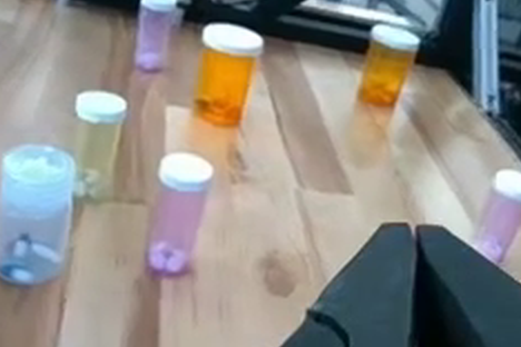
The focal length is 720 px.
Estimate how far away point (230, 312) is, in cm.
38.1
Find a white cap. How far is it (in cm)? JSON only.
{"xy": [228, 38], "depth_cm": 54.9}
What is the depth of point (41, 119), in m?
0.50
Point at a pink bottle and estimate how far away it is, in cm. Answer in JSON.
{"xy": [183, 172], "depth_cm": 37.0}
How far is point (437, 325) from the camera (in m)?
0.09
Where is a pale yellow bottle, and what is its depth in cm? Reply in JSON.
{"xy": [99, 105], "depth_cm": 42.1}
